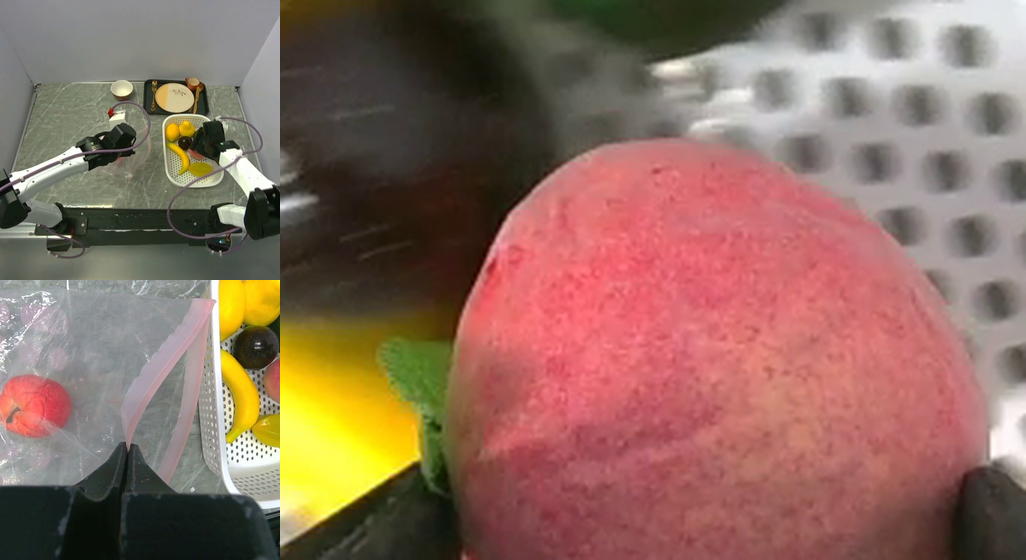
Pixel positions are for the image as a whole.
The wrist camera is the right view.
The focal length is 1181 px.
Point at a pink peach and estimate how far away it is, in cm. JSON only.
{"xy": [709, 381], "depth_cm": 12.5}
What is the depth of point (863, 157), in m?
0.202
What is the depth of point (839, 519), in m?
0.127
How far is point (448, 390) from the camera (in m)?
0.137
